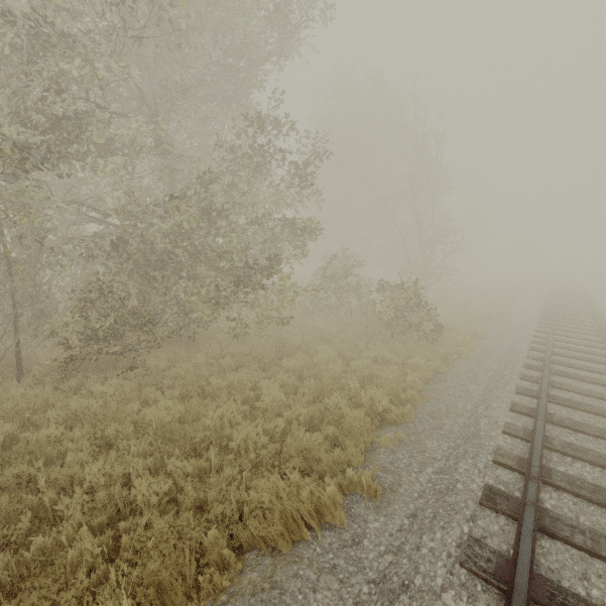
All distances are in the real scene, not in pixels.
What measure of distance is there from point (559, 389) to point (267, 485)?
7.11m

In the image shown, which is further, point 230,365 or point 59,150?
point 230,365

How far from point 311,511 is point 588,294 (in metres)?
29.5

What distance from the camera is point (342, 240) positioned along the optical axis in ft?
87.3

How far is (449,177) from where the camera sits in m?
28.2

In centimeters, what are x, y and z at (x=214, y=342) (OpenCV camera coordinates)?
(-284, 125, 1026)

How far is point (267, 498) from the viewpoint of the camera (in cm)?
375

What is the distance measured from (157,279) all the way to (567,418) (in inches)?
395

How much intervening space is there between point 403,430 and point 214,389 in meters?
4.28

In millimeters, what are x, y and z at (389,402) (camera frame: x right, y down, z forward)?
(1910, 2205, 7212)

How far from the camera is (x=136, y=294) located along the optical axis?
307 inches

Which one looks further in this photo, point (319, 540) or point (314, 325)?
point (314, 325)

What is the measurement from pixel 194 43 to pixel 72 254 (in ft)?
22.7

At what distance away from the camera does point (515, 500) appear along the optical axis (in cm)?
400

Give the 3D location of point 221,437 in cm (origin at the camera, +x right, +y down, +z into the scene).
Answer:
(-149, 243, 587)

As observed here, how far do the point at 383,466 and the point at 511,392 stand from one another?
13.5ft

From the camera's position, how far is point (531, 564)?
3203mm

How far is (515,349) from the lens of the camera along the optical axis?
33.9ft

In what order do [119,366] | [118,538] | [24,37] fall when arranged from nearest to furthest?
1. [118,538]
2. [24,37]
3. [119,366]

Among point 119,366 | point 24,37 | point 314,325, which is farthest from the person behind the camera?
point 314,325

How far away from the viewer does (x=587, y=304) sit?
18756mm

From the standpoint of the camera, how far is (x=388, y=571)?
3.26 metres

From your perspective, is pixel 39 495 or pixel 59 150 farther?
pixel 59 150
